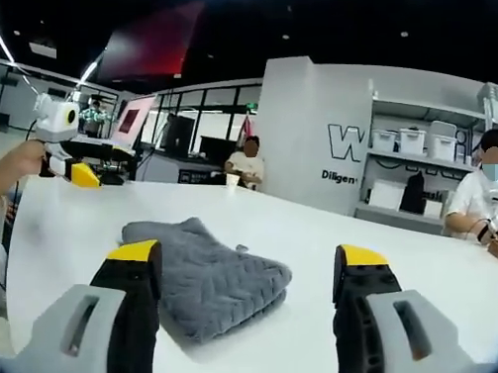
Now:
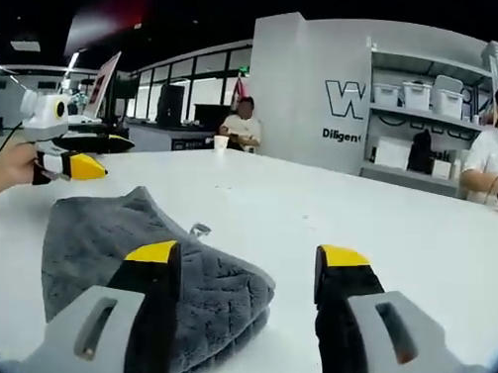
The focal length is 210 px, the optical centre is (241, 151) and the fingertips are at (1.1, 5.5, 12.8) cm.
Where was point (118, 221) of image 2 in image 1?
[183, 241]
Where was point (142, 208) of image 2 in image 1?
[198, 232]
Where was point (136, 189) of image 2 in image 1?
[190, 219]
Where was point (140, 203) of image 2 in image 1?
[197, 229]
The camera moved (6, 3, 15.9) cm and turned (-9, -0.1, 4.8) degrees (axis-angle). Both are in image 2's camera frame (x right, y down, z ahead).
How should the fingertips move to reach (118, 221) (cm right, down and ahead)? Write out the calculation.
Same point in image 1: (183, 241)
Lens distortion: too large to triangulate
Estimated depth ≈ 20.8 cm
Right of the camera ≈ -14.7 cm
Down from the camera ≈ 8.3 cm
From the fingertips = (right, down, depth) − fingertips = (-14.7, 8.3, 20.8) − (1.1, 5.5, 12.8) = (-15.8, 2.8, 8.0) cm
If I closed now, would that point be between the fingertips? no
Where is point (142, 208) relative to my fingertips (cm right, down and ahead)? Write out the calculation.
Same point in image 1: (198, 232)
Lens distortion: too large to triangulate
Estimated depth ≈ 24.8 cm
Right of the camera ≈ -13.2 cm
Down from the camera ≈ 7.6 cm
From the fingertips = (right, down, depth) − fingertips = (-13.2, 7.6, 24.8) − (1.1, 5.5, 12.8) = (-14.3, 2.1, 12.0) cm
If I closed now, would that point be between the fingertips? no
